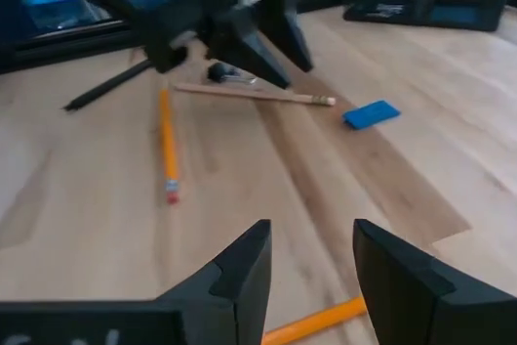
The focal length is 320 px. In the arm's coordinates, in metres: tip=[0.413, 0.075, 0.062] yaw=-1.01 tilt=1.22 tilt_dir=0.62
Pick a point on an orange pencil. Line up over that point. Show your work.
Orange pencil: at (312, 325)
Going straight down, the gripper lands at: (330, 320)
Error right in the picture ≈ -0.009 m
Error up in the picture ≈ -0.001 m
Picture right, in the arm's axes = (cos(yaw), sin(yaw)) = (cos(-1.01), sin(-1.01)) = (0.532, -0.847)
Picture up, in the arm's axes = (-sin(yaw), cos(yaw)) = (0.847, 0.532)
Move = error right × picture right + error up × picture up = -0.009 × (0.532, -0.847) + (-0.001) × (0.847, 0.532) = (-0.006, 0.007) m
New position = tip + move = (0.413, 0.075) + (-0.006, 0.007) = (0.407, 0.082) m
Distance to move = √((-0.006)² + 0.007²) = 0.009 m
Lined up already (within 0.02 m)? 0.009 < 0.02, so yes
